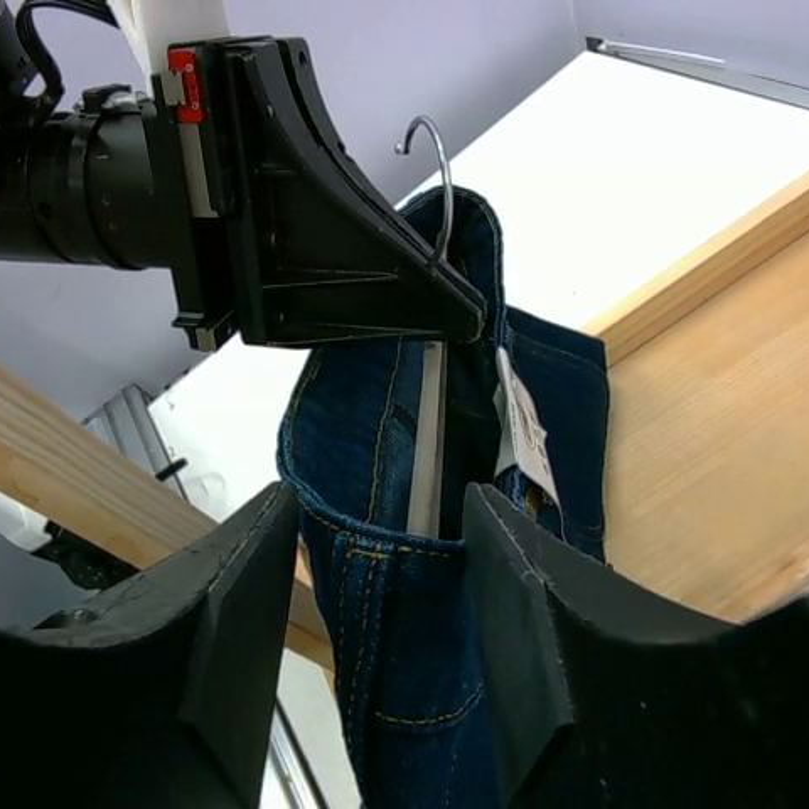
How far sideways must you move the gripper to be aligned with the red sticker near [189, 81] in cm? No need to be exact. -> 5 to the left
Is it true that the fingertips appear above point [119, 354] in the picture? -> no
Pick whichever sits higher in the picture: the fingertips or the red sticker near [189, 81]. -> the red sticker near [189, 81]
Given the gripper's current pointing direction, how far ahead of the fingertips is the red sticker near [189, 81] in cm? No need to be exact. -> 12
